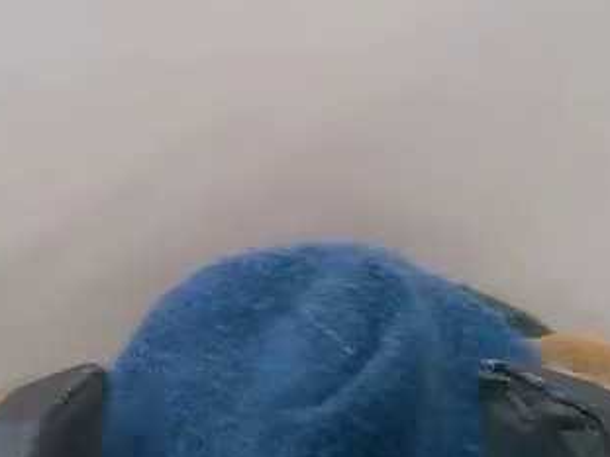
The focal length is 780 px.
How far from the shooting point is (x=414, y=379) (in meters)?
0.100

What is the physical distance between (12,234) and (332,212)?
0.063 metres

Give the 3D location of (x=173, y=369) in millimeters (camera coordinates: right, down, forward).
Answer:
(-18, 19, 104)

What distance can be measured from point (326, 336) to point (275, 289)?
0.013 metres

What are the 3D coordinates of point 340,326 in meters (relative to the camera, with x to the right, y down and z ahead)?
(0.005, 0.013, 0.104)

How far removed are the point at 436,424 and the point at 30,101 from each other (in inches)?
4.31

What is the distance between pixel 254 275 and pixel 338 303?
14 mm

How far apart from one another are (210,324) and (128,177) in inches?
2.23

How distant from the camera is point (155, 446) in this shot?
95 mm

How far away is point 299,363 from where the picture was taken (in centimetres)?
10.1

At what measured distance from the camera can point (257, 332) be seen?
0.107 meters

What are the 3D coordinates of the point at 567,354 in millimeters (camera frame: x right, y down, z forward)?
(43, 21, 132)

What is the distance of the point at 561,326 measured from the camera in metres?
0.151

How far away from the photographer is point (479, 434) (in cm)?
10.2

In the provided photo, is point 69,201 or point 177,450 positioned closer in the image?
point 177,450

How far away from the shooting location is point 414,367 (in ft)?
0.329

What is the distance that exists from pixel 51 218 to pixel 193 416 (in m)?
0.065

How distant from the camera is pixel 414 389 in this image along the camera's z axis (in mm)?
99

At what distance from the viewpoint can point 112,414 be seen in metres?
0.100
